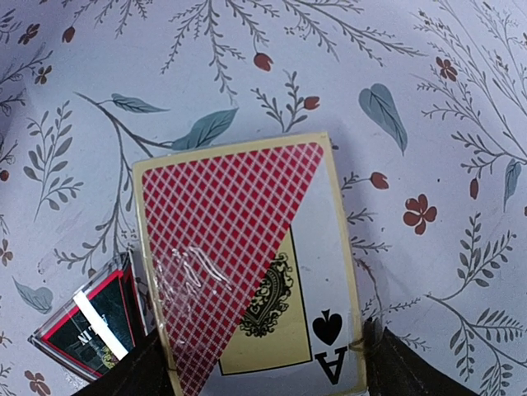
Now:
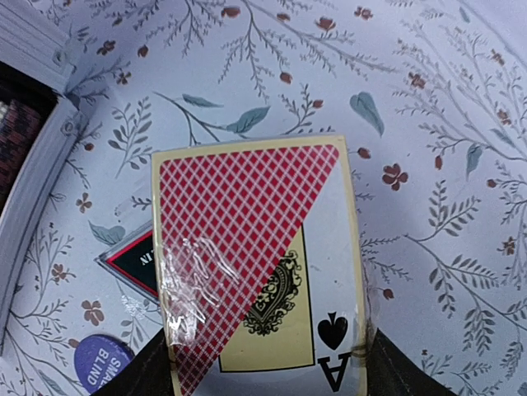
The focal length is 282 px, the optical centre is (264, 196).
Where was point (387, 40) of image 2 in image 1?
[405, 10]
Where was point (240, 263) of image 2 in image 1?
moved
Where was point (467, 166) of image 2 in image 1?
[505, 190]
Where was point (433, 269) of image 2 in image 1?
[456, 331]
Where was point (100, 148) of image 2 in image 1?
[15, 178]
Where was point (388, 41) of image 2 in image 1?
[407, 11]
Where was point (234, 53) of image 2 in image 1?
[187, 27]
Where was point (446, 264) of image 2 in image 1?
[471, 322]
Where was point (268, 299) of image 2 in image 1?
moved
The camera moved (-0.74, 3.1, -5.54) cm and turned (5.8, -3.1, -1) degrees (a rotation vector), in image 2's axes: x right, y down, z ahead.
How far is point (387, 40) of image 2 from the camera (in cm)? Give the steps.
In image 1: (405, 10)
Lens distortion: too large to triangulate
Depth ≈ 18.1 cm
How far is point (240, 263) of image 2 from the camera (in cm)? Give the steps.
In image 1: it moved, so can't triangulate
Depth ≈ 8.0 cm
